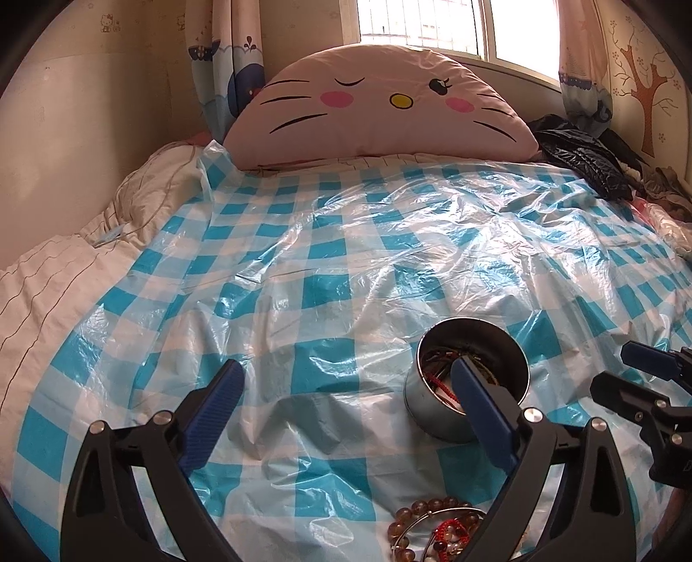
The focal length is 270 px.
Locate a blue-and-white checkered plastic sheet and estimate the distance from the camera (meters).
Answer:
(346,259), 0.364 meters

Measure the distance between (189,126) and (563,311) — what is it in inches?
51.56

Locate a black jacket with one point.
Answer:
(584, 160)

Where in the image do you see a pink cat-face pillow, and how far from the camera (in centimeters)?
(380, 99), 65.1 centimeters

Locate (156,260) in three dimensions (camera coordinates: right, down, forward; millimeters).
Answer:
(-314, -49, 355)

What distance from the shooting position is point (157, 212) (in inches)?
18.22

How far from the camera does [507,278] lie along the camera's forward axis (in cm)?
29.6

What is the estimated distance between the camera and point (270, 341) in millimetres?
252

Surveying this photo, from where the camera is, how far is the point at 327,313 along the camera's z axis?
0.901 feet

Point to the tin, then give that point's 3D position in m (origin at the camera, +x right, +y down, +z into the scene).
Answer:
[432,417], at (0.062, 0.092, 0.170)

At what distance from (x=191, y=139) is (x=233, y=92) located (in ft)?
0.71

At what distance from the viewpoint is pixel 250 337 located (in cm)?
26.3

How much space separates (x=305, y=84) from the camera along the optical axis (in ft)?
2.07

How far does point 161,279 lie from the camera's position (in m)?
0.33

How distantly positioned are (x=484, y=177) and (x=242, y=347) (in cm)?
70.6

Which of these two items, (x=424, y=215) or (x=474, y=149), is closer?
(x=424, y=215)

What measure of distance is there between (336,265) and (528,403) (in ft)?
0.92

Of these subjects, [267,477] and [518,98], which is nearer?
[267,477]

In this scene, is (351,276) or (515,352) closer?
(515,352)

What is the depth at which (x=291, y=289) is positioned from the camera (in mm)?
316

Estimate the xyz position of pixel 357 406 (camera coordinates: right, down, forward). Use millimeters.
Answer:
(8, 91, 195)
